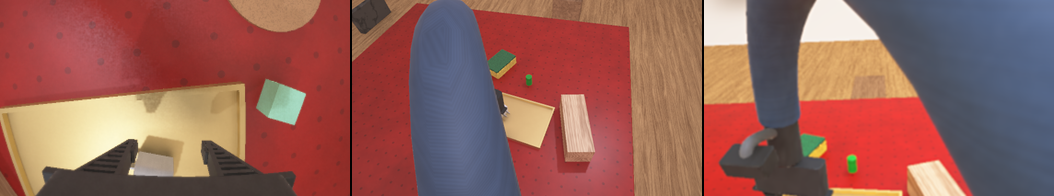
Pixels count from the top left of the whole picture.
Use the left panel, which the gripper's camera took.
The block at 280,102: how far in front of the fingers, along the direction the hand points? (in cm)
1.0 cm
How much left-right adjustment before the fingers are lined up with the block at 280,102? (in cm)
8.1 cm to the right
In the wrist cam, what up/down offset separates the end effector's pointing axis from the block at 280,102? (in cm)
2.8 cm up
